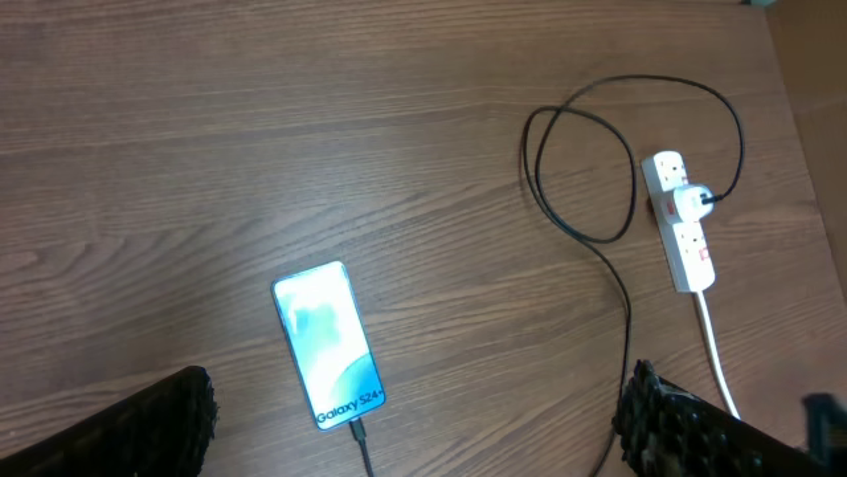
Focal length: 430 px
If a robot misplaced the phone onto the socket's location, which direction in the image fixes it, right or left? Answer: Left
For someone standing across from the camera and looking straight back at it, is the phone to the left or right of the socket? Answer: Right
